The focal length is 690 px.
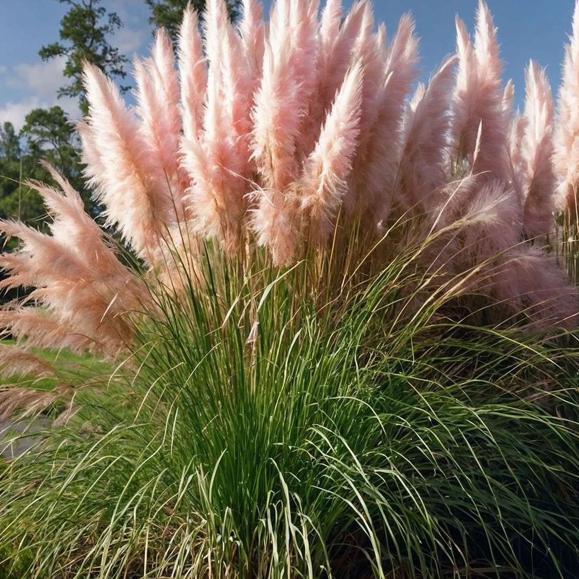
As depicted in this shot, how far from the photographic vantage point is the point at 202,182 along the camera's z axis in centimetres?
268

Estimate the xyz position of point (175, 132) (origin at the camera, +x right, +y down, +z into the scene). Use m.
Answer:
(-0.52, -0.71, 3.10)

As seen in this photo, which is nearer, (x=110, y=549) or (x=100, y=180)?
(x=110, y=549)

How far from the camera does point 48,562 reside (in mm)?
2478

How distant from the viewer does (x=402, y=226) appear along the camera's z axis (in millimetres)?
3104

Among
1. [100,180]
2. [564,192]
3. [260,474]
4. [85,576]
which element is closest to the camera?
[260,474]

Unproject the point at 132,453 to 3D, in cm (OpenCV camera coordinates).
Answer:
(-57, 59, 249)

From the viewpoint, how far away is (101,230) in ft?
9.23

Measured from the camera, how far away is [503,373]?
3031 mm

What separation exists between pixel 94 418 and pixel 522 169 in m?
2.65

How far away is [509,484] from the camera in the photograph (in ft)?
8.31

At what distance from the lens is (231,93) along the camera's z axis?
9.38 feet

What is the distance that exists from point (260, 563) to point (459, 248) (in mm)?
1696

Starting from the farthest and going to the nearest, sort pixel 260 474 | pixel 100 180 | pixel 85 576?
1. pixel 100 180
2. pixel 85 576
3. pixel 260 474

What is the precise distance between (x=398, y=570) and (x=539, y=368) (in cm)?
100

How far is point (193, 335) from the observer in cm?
250

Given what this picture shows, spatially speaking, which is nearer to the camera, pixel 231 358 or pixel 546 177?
pixel 231 358

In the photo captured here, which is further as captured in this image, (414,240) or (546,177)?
(546,177)

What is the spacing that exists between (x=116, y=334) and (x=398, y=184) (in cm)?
140

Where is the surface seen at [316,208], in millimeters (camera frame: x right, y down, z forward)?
(105, -307, 2629)

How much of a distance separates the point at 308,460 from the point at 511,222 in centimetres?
150

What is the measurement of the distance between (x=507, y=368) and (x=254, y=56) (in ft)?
5.94

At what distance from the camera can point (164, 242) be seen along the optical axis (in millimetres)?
2991
